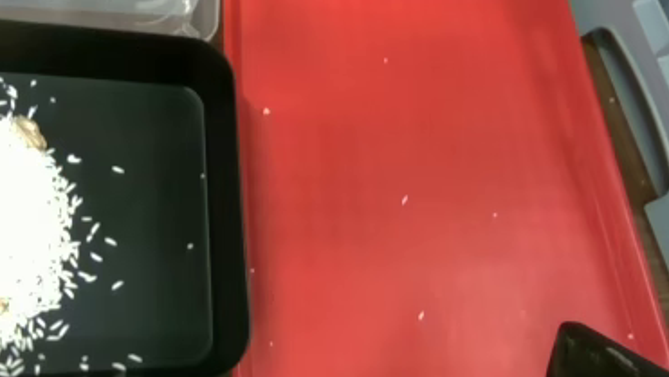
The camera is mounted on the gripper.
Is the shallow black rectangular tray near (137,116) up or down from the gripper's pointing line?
In the gripper's frame, the vertical direction toward the shallow black rectangular tray near (137,116) is down.
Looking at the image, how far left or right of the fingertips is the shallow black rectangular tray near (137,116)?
79 millimetres left to line up with the shallow black rectangular tray near (137,116).
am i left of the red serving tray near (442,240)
Yes
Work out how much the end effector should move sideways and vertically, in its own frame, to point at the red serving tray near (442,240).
Aligning the claw with the red serving tray near (442,240) in the end effector's frame takes 112 millimetres right and 150 millimetres down.
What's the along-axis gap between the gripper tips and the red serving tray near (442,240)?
Roughly 243 millimetres.
